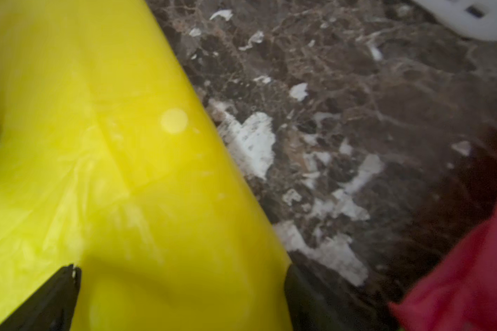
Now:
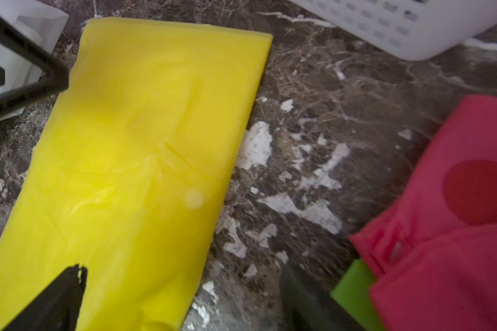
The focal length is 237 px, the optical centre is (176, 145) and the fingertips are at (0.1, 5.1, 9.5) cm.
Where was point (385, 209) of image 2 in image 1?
[436, 260]
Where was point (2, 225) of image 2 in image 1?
out of view
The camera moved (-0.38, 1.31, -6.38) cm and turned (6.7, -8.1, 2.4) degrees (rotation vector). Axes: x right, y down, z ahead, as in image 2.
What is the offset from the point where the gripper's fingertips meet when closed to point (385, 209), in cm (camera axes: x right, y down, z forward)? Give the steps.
In image 1: (436, 260)
Lens distortion: small
Without the rotation = (436, 260) rotated by (-6.7, 8.1, -2.4) degrees = (557, 310)
Disparity in x = 557 − 385 = 172 px
Pixels from centre = 557 − 176 = 381 px
Depth = (focal length × move right − pixels from centre × move ahead) ÷ disparity = (237 × (-0.38) − 381 × (-6.38)) ÷ 172 = (-90.06 − (-2430.78)) ÷ 172 = 2340.72 ÷ 172 = 13.6 cm
Right of the camera ≈ 12.0 cm
Down from the camera ≈ 3.4 cm
Offset = (right, down, depth) − fingertips = (12.0, 3.4, 13.6) − (0.1, 5.1, 9.5) = (11.9, -1.7, 4.1) cm
Between the fingers? no
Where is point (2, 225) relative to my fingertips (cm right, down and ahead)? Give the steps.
In image 1: out of view, so can't triangulate
Estimated depth ≈ 24.2 cm
Right of the camera ≈ -17.9 cm
Down from the camera ≈ 7.7 cm
Offset = (right, down, depth) − fingertips = (-17.9, 7.7, 24.2) − (0.1, 5.1, 9.5) = (-18.0, 2.6, 14.7) cm
Between the fingers? no
